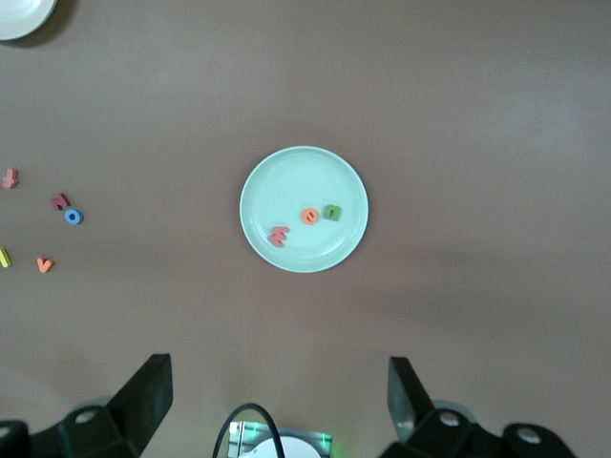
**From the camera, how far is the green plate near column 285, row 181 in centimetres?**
roughly 58.0cm

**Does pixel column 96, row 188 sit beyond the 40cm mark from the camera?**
yes

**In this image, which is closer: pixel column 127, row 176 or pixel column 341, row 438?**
pixel column 127, row 176

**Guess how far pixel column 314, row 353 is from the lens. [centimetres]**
roughly 65.8cm

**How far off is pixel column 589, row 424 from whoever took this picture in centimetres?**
roughly 67.0cm

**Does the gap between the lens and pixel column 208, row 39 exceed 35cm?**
yes

